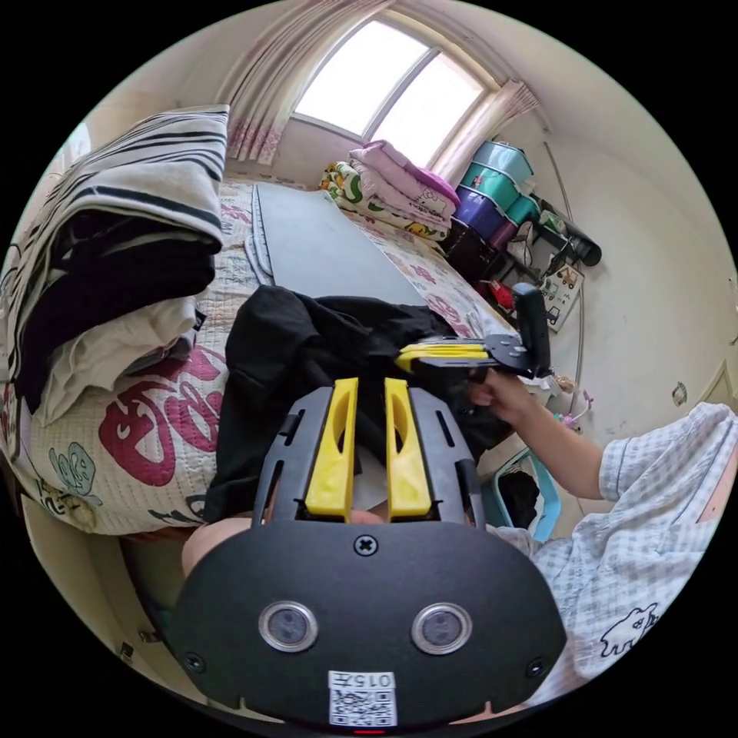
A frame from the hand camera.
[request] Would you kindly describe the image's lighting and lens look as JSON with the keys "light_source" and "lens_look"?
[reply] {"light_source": "bright daylight from a window", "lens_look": "circular fisheye with black corners"}
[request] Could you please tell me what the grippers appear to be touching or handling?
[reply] They appear to be handling a piece of black fabric, likely a garment.
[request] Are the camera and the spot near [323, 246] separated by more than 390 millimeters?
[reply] Yes
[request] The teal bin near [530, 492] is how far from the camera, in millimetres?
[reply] 806 millimeters
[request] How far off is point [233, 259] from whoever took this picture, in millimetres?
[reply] 436 millimeters
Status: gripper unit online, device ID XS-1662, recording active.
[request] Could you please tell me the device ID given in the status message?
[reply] XS-1662
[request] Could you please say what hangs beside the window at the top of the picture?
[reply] Light-coloured curtains with a pinkish pattern hang beside the window.
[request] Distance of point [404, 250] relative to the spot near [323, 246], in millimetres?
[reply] 702 millimeters
